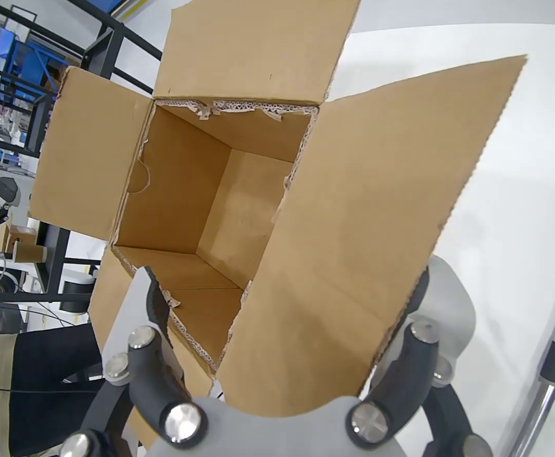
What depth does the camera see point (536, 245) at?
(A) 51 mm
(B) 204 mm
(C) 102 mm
(B) 204 mm
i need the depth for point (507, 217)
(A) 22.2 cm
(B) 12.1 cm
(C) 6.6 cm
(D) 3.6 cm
(A) 22.2 cm
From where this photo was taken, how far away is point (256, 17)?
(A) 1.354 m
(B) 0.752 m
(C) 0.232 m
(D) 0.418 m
(C) 0.232 m
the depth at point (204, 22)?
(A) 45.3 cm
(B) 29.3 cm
(B) 29.3 cm
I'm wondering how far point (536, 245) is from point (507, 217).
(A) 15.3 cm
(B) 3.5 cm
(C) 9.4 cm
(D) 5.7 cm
(B) 3.5 cm
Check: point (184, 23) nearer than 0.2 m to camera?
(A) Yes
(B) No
(B) No
